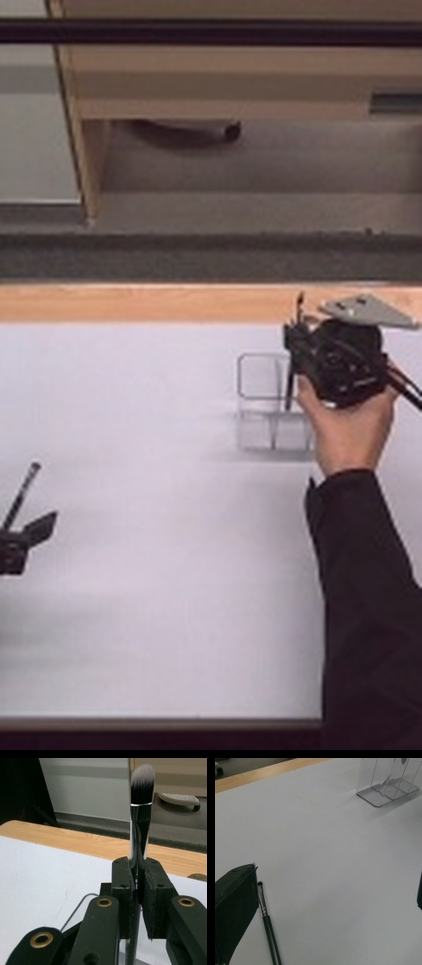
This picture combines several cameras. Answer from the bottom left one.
Which of these is closer to the viewer: pixel (53, 873) or the upright brush located at (141, 810)?
Answer: The upright brush located at (141, 810).
Looking at this photo, what's the depth of pixel (100, 768) in m?
Answer: 1.34 meters.
When you look at this picture and think about how far things are from the camera, which would you say is nearer, pixel (29, 899) or pixel (115, 809)?
Answer: Pixel (29, 899).
camera to pixel (84, 796) distance pls
Use m.
Answer: 1.54 meters.
